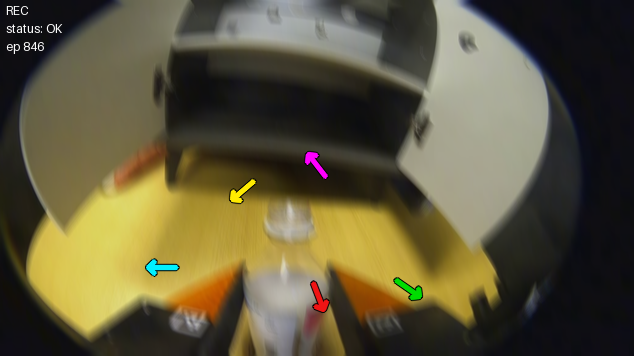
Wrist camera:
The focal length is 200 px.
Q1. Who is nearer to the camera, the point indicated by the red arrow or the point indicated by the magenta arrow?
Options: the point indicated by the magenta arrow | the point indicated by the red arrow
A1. the point indicated by the red arrow

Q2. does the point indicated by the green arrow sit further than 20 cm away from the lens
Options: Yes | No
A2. Yes

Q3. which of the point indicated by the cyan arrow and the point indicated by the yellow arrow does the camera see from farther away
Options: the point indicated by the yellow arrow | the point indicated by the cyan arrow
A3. the point indicated by the yellow arrow

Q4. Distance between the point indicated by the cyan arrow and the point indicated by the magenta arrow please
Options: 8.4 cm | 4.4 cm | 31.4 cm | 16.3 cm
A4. 31.4 cm

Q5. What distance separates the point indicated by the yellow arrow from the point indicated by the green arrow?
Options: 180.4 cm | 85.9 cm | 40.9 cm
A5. 40.9 cm

